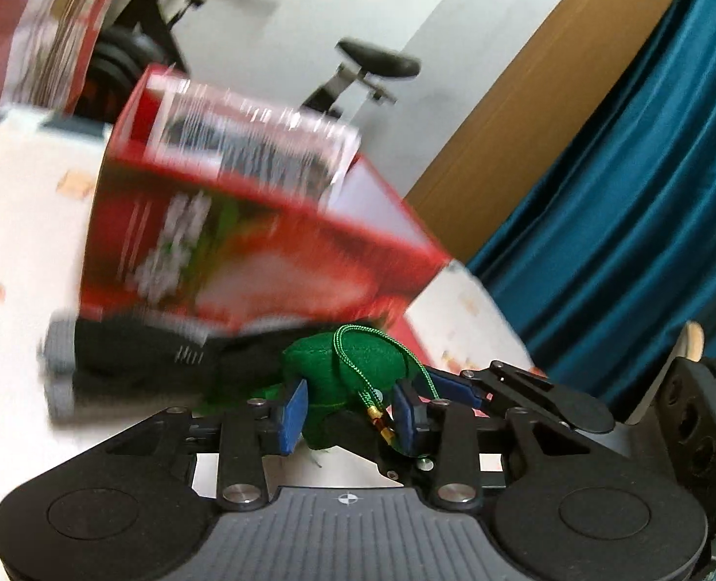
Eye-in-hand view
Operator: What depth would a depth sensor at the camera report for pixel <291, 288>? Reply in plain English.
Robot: It's about 10.6in away.
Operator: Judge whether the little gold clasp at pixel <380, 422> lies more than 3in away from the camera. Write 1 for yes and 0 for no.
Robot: 1
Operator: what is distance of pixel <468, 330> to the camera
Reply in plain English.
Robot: 21.8in.
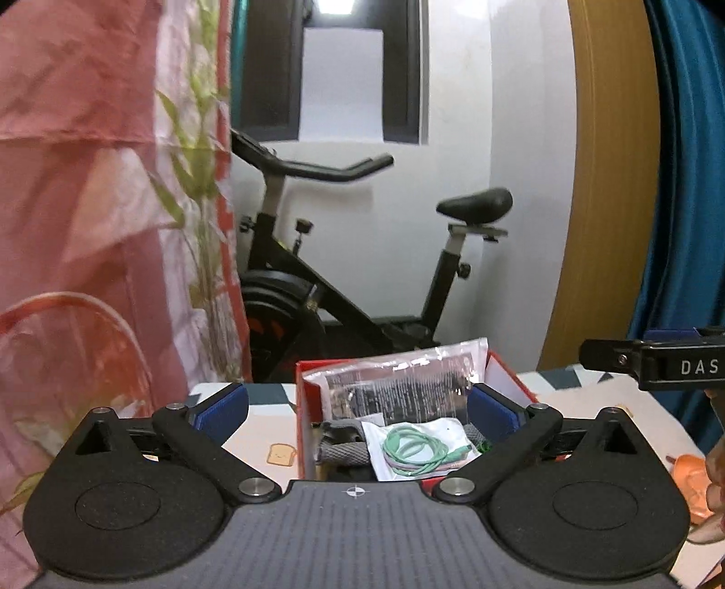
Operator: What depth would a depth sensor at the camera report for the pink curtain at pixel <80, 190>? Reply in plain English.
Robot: It's about 10.8in away.
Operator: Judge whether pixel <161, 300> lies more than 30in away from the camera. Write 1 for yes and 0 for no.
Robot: 0
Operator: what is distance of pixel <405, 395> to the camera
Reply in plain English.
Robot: 18.2in.
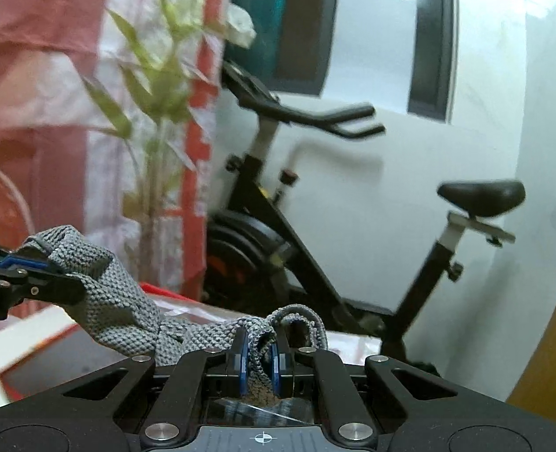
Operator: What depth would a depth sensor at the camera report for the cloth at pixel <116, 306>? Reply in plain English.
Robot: It's about 7.1in away.
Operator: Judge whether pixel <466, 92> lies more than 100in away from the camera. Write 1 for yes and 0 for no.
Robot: 0
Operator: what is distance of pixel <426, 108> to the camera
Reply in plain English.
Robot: 46.4in.
